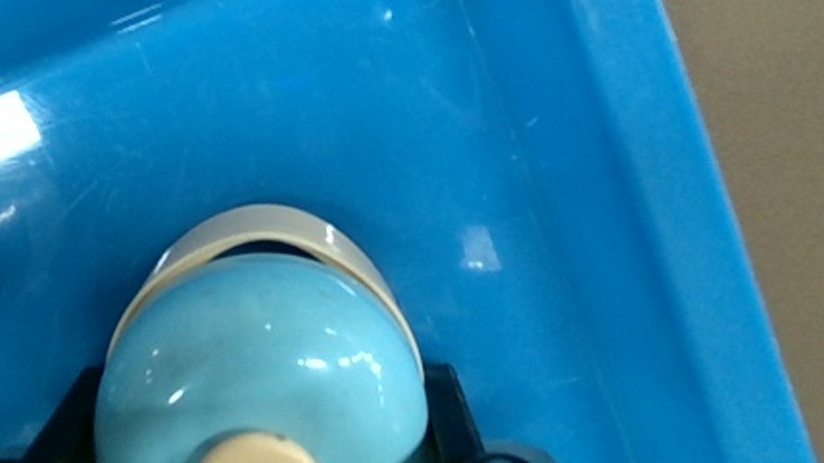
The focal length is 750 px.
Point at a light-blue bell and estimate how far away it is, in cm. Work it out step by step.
Pixel: (271, 356)
Edge pixels: (98, 393), (425, 393)
Span in pixels = 425 − 98 = 327 px
Physical span ≈ 5.3 cm
Distance from the camera = focal length × physical span / span in pixels = 750 × 5.3 / 327 = 12.2 cm
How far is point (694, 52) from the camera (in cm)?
15.2
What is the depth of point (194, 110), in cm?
15.2
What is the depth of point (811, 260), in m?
0.156
